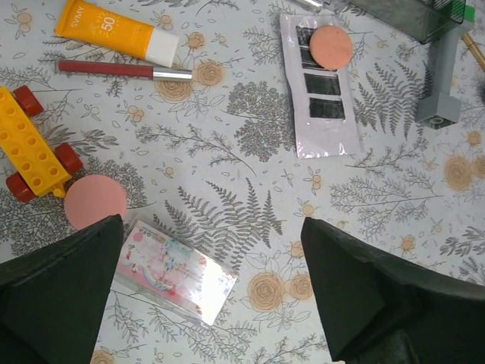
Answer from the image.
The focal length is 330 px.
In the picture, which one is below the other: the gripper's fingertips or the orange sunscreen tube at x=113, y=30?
In the picture, the gripper's fingertips are below the orange sunscreen tube at x=113, y=30.
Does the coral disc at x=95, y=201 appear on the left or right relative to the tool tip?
Left, I think.
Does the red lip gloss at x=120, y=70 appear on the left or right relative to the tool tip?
Left, I think.
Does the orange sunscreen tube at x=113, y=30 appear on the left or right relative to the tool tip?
Left, I think.
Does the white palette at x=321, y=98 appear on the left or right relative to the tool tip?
Right, I think.
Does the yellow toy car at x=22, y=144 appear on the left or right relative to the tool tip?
Left, I think.
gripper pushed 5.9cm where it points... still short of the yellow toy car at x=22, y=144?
yes
